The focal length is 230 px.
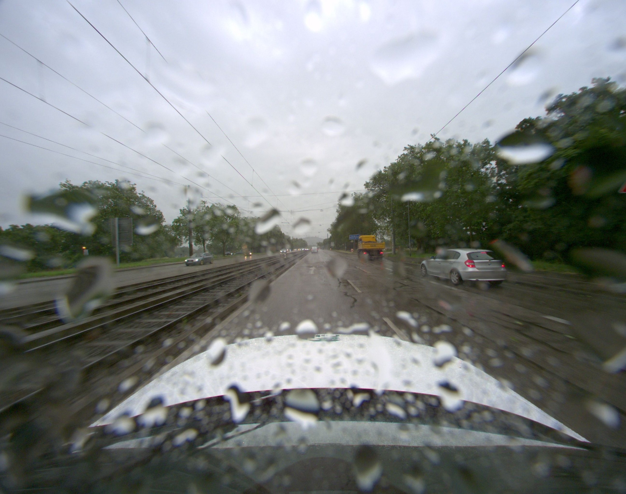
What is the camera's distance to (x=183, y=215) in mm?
49606

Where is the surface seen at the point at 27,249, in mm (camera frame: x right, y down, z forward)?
(-30453, 358, 24570)

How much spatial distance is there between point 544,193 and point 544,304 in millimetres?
8924

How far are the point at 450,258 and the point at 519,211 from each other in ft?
37.2

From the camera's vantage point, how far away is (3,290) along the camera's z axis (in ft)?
39.4

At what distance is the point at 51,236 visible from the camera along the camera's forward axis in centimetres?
2583

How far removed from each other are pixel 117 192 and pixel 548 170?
205 feet

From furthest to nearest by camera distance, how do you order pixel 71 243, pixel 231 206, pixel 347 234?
pixel 347 234
pixel 231 206
pixel 71 243

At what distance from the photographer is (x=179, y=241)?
165 ft

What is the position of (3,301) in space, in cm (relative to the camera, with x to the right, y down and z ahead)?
(-1165, 206, 869)

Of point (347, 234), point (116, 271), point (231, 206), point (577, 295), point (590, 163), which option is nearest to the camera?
point (577, 295)

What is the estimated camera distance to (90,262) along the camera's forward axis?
37.8m

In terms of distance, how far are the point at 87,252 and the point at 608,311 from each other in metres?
51.1

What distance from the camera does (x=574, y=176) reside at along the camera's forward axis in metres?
9.73

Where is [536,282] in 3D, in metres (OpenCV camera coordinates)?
(8.15, 1.35, 8.71)

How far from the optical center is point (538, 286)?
8428 mm

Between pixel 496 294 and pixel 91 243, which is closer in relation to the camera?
pixel 496 294

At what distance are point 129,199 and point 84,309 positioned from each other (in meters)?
46.9

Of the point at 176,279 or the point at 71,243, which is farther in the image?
the point at 71,243

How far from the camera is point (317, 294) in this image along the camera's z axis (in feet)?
24.8

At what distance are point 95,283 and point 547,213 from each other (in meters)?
25.0

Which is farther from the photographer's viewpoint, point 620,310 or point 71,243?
point 71,243

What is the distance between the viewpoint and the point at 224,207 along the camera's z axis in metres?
58.4
